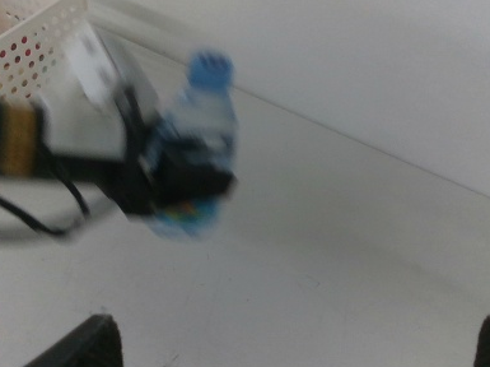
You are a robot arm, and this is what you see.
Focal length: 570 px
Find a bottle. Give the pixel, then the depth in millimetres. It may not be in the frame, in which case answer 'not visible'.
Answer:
column 194, row 134, 414 mm
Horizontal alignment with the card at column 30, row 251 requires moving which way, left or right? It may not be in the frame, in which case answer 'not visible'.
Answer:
not visible
